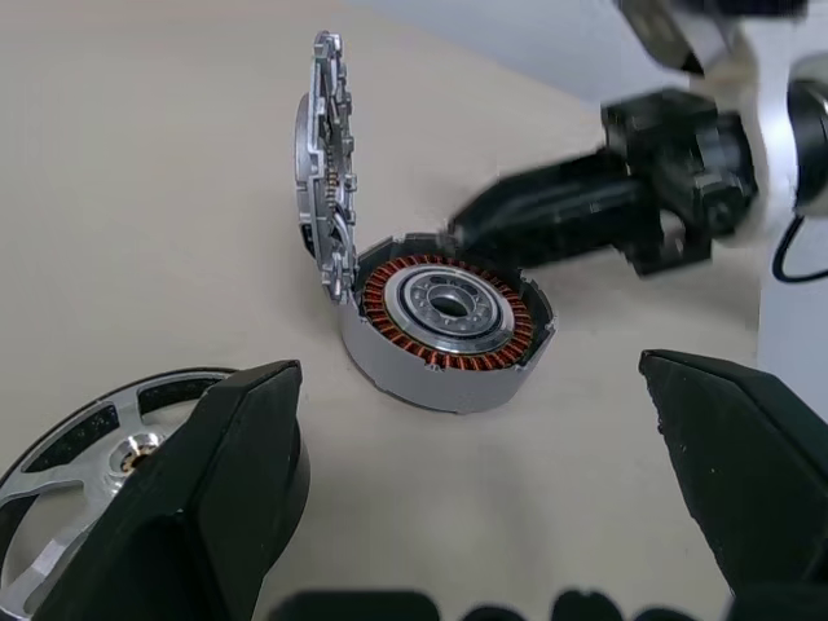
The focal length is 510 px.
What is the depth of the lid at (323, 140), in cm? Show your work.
Actual size: about 7.8 cm
Opposite edges: (319, 34), (331, 299)
Apparent size = sqrt((331 - 319)^2 + (299 - 34)^2) = 265 px
Distance from the camera = focal length * actual size / apparent size = 510 * 7.8 / 265 = 15.0 cm
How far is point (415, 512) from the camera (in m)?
0.16
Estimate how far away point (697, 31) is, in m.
0.15
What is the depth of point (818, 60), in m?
0.17
